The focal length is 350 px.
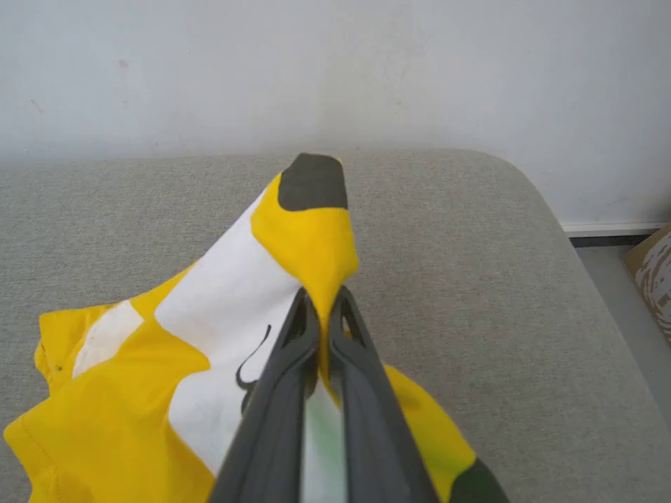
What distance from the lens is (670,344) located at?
642 mm

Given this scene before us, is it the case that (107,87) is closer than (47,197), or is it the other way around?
(47,197)

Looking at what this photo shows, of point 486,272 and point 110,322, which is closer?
point 110,322

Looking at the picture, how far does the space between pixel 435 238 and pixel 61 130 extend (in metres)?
0.473

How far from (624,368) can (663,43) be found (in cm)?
38.9

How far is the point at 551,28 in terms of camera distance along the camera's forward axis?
1.207 ft

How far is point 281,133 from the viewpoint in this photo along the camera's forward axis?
0.455m

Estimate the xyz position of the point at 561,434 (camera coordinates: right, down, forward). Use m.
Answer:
(0.148, 0.120, 0.226)

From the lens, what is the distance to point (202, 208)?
300mm

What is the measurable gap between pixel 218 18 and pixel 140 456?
372 mm

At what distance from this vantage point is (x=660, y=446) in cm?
23.2

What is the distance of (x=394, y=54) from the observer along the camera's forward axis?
0.381m

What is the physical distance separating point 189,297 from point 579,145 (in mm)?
593

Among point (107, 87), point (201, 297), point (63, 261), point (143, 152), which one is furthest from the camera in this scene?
point (143, 152)

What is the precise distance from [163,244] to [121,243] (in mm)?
34

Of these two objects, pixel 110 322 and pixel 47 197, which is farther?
pixel 47 197

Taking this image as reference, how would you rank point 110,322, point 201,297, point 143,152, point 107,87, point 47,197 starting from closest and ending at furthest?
point 201,297
point 110,322
point 47,197
point 107,87
point 143,152

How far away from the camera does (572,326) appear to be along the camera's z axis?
27.3 centimetres

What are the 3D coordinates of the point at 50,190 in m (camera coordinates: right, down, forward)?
(-0.265, -0.057, 0.305)

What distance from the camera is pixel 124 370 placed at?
0.164 meters

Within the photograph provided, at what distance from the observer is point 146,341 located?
16.8 cm

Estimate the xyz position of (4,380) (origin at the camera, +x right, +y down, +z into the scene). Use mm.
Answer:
(-211, 82, 204)

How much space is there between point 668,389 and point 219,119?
2.825ft
